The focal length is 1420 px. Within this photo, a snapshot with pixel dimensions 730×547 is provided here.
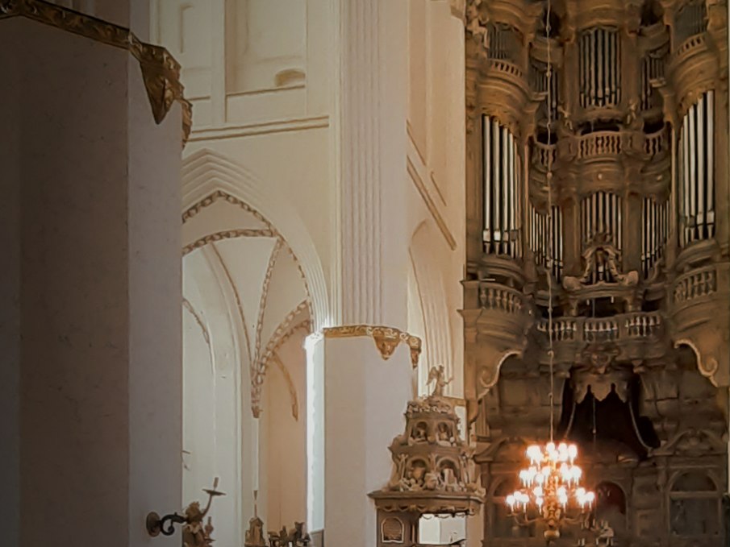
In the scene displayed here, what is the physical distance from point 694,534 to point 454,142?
6.43 m

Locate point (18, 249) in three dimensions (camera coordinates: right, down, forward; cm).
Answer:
(-150, -11, 642)

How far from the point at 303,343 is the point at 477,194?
3.13 meters

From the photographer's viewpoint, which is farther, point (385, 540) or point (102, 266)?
point (385, 540)

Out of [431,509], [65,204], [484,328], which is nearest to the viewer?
[65,204]

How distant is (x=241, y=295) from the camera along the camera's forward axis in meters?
18.3

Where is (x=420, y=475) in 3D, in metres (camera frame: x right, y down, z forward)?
(0.54, 1.95, 13.72)

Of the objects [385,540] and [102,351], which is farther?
[385,540]

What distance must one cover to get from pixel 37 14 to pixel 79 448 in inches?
76.0

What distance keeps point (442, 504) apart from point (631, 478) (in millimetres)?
7221

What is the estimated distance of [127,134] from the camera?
6.70 m

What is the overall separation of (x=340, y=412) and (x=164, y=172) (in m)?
7.29

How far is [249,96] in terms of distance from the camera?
1513 cm

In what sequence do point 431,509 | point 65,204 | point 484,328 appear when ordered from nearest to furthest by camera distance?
point 65,204 < point 431,509 < point 484,328

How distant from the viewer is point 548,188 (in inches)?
810

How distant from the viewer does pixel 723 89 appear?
59.1 ft

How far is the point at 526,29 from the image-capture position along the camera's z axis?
2045cm

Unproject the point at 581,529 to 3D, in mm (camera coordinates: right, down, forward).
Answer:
(2925, 3487, 19088)

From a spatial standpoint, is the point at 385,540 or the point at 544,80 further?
the point at 544,80

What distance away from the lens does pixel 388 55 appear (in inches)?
578

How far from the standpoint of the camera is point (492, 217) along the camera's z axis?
19.3 m

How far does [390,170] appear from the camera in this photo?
1443 centimetres

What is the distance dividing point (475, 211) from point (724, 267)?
11.8 ft
